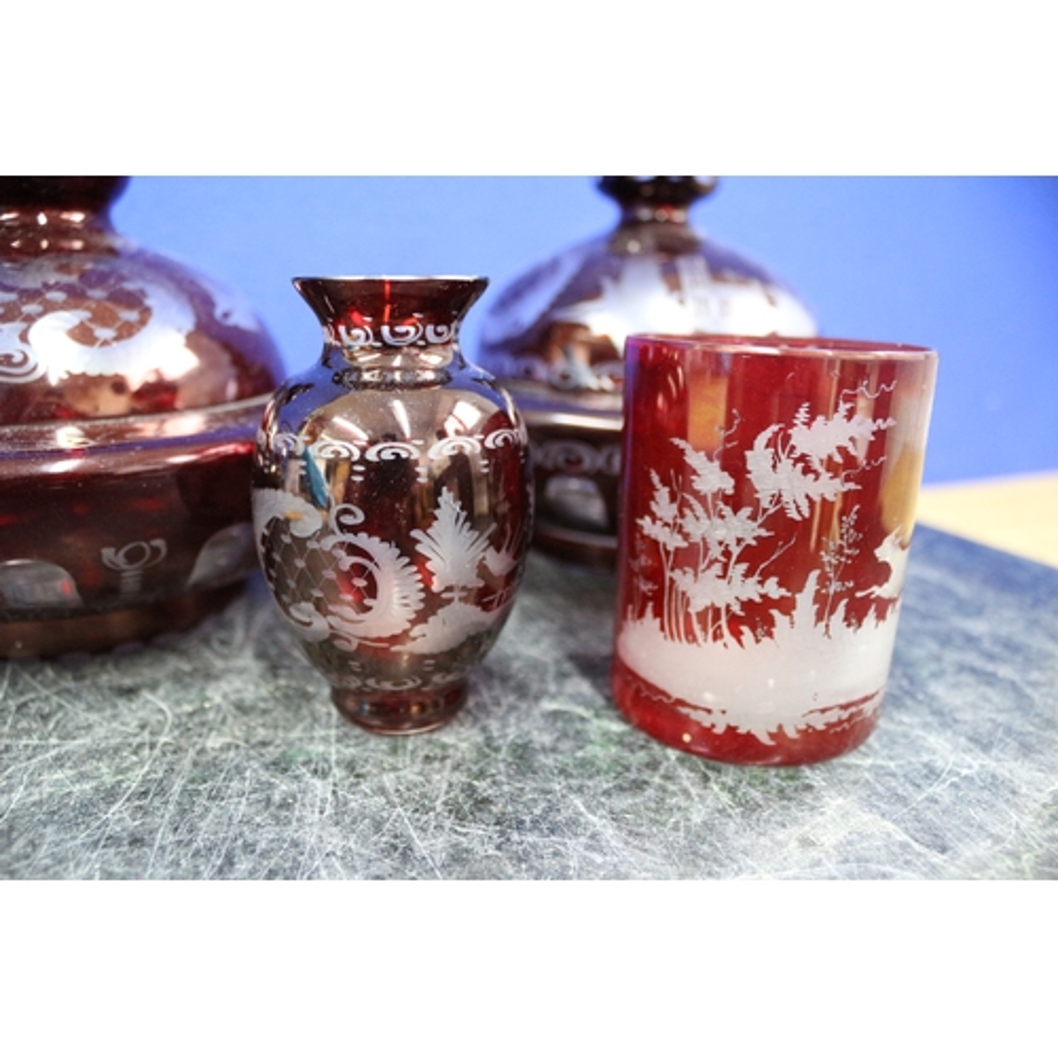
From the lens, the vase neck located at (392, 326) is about 31.2 cm away.
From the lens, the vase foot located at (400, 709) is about 34.4 cm away.
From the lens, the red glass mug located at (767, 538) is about 31.6 cm away.
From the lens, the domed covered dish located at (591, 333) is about 40.8 cm away.
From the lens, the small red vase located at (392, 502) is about 30.7 cm away.
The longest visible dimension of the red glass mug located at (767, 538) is 9.7 cm.
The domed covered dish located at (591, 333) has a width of 11.8 cm.
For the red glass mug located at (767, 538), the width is 6.5 cm.
